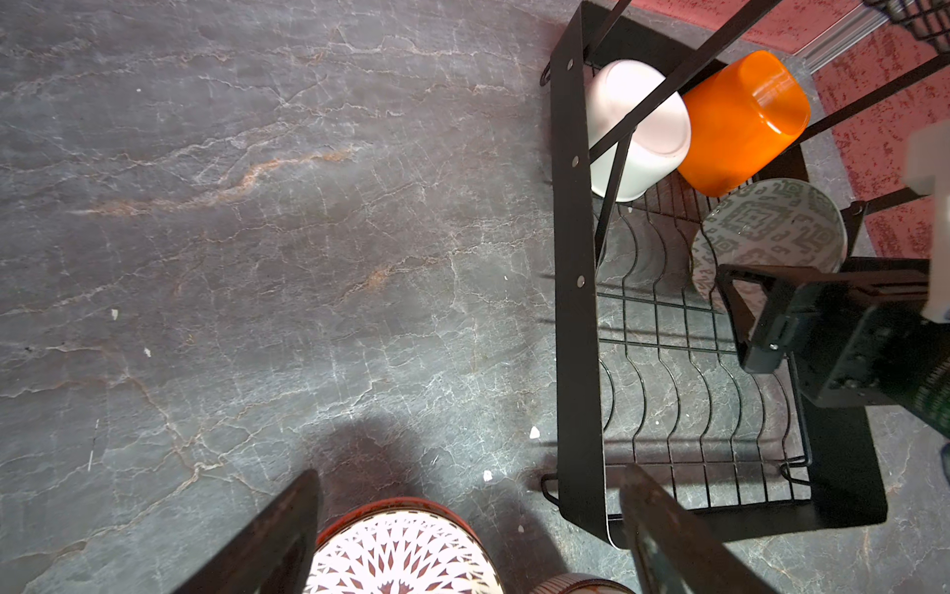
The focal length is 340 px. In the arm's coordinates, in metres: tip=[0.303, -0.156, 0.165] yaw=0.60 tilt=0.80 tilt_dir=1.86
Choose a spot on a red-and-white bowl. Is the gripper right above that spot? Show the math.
Red-and-white bowl: pixel (406, 556)
Spot straight below the gripper: (400, 436)
Offset right in the picture ≈ 0.002 m
Offset up in the picture ≈ -0.059 m
Picture right, in the arm's axes = (cos(yaw), sin(yaw)) = (cos(0.60), sin(0.60)) = (0.825, 0.565)
Picture up, in the arm's axes = (-sin(yaw), cos(yaw)) = (-0.565, 0.825)
Move = offset right · picture right + offset up · picture up = 0.002 · (0.825, 0.565) + (-0.059) · (-0.565, 0.825) = (0.035, -0.048) m
Goal = tip + move = (0.303, -0.156) + (0.035, -0.048) = (0.338, -0.204) m
Distance to move = √(0.035² + (-0.048)²) = 0.059 m
Lined up (within 0.02 m)? 0.059 ≥ 0.02, so no
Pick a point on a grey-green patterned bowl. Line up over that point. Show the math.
Grey-green patterned bowl: pixel (771, 226)
Spot straight below the gripper: (400, 436)
Offset right in the picture ≈ 0.337 m
Offset up in the picture ≈ 0.173 m
Picture right, in the arm's axes = (cos(yaw), sin(yaw)) = (cos(0.60), sin(0.60)) = (0.825, 0.565)
Picture up, in the arm's axes = (-sin(yaw), cos(yaw)) = (-0.565, 0.825)
Move = offset right · picture right + offset up · picture up = 0.337 · (0.825, 0.565) + 0.173 · (-0.565, 0.825) = (0.180, 0.333) m
Goal = tip + move = (0.303, -0.156) + (0.180, 0.333) = (0.483, 0.177) m
Distance to move = √(0.180² + 0.333²) = 0.379 m
Lined up before the move (within 0.02 m)? 0.379 ≥ 0.02, so no
